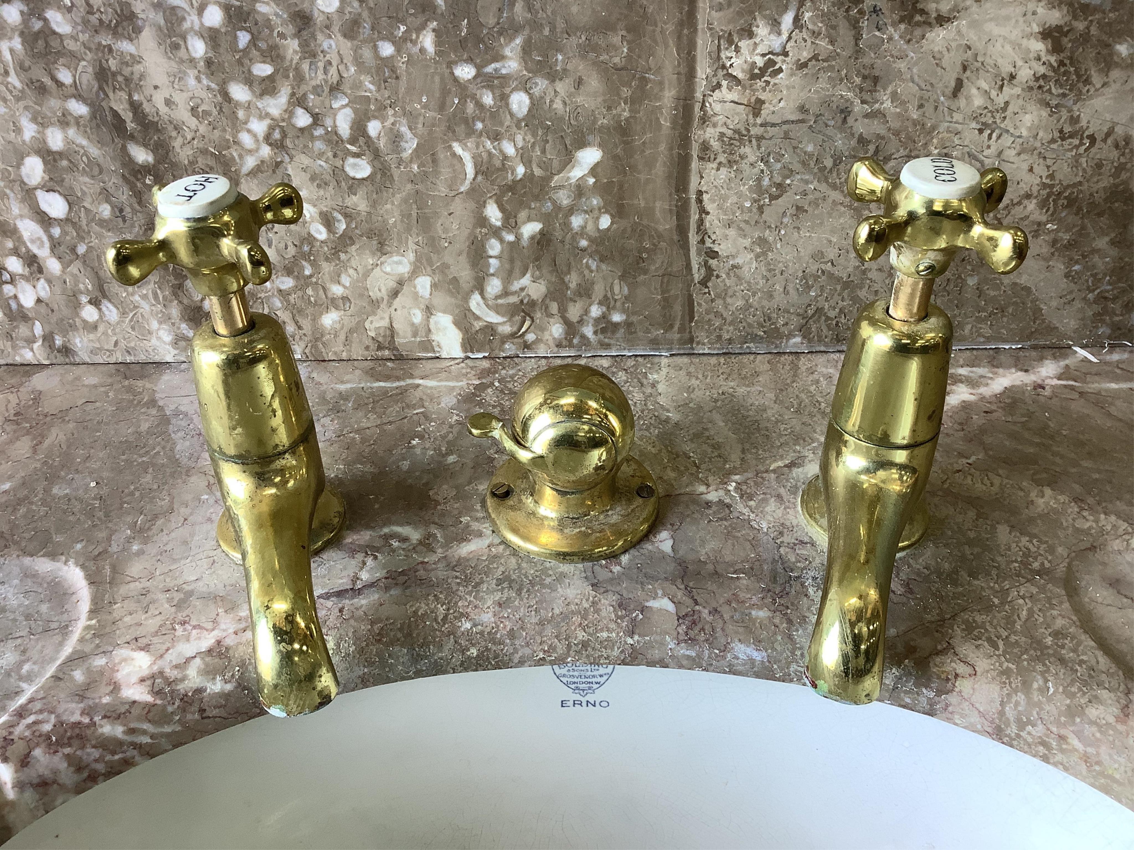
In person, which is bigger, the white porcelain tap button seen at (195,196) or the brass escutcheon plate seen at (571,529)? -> brass escutcheon plate
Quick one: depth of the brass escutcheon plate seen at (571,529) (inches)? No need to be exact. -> 18
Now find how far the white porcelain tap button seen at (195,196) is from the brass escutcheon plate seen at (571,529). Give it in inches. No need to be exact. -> 7
